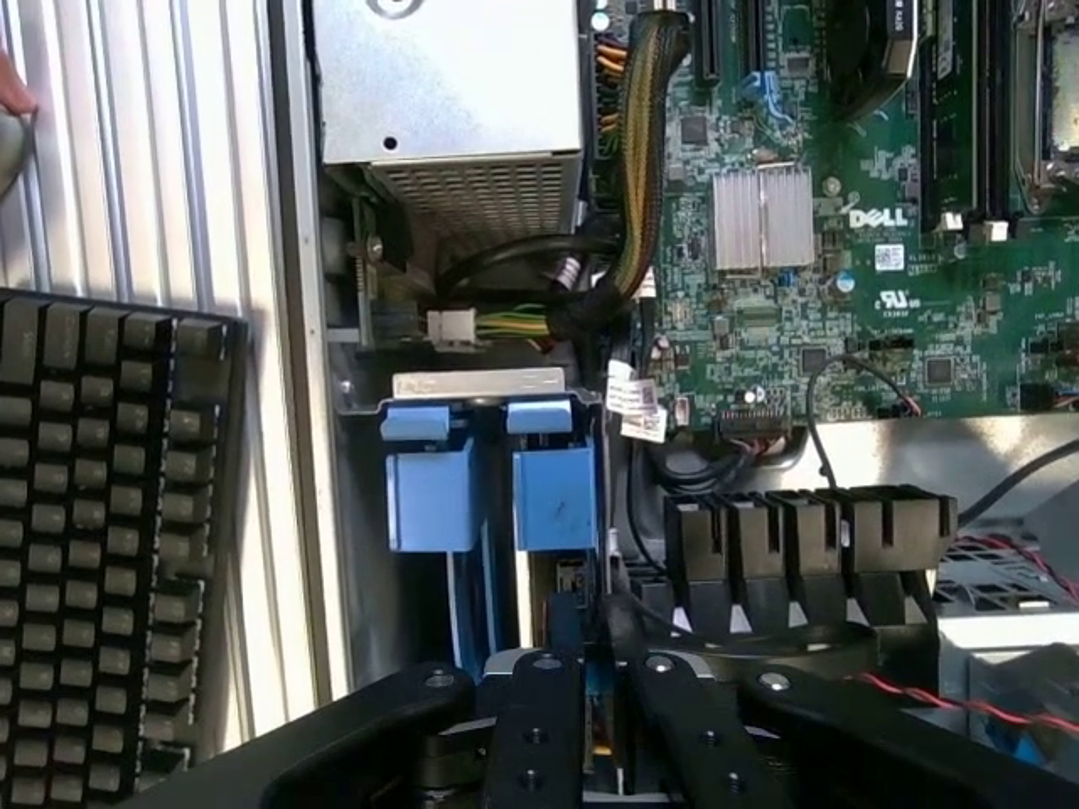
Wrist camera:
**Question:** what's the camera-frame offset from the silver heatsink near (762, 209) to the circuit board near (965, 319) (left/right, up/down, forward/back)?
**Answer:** 9.8 cm to the right, 4.7 cm down, 1.1 cm forward

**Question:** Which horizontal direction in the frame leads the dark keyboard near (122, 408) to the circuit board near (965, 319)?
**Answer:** right

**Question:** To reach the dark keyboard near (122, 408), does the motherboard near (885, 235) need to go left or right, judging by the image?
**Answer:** left

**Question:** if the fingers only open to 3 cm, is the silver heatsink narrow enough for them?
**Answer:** nope

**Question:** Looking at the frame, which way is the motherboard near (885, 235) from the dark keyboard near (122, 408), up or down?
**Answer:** up

